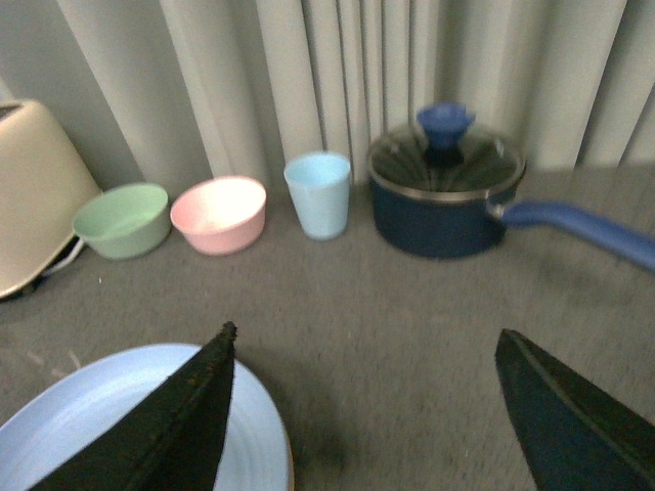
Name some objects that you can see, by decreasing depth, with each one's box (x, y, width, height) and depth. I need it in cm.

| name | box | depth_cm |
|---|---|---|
| green bowl | [73, 183, 98, 77] | 54.7 |
| pink bowl | [170, 176, 96, 79] | 53.7 |
| blue cup | [285, 151, 66, 89] | 50.2 |
| beige toaster | [0, 100, 100, 199] | 48.2 |
| light blue plate | [0, 344, 293, 147] | 32.0 |

